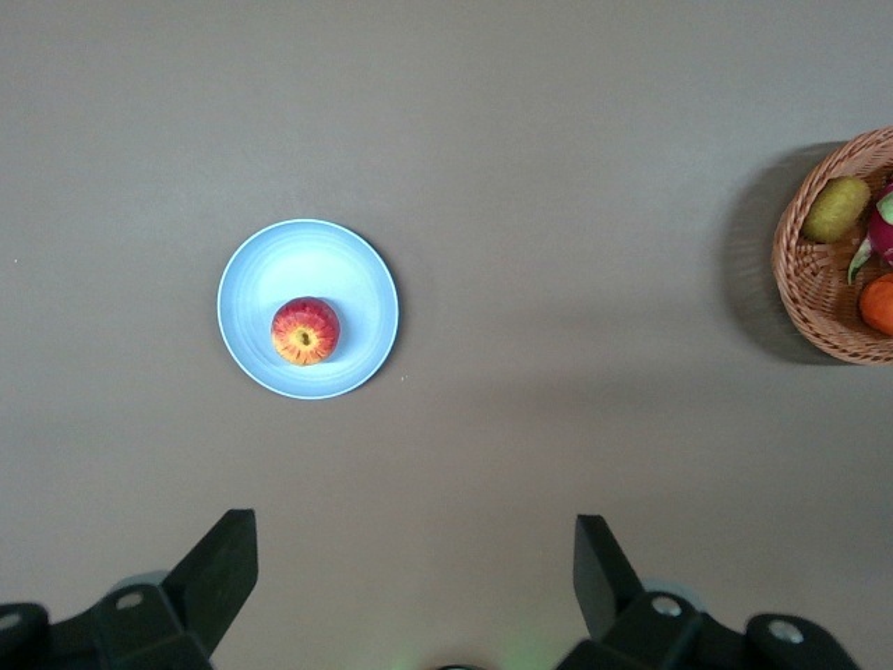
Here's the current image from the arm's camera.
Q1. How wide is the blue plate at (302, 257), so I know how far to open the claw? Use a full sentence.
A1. The real width of the blue plate at (302, 257) is roughly 198 mm.

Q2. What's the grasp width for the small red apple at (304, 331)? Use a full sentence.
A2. Edge to edge, the small red apple at (304, 331) spans 69 mm.

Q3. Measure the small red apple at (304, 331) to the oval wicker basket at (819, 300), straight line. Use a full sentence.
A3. The segment joining the small red apple at (304, 331) and the oval wicker basket at (819, 300) has a length of 570 mm.

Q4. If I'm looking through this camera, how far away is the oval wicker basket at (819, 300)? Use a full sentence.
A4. The range from the camera to the oval wicker basket at (819, 300) is 605 mm.

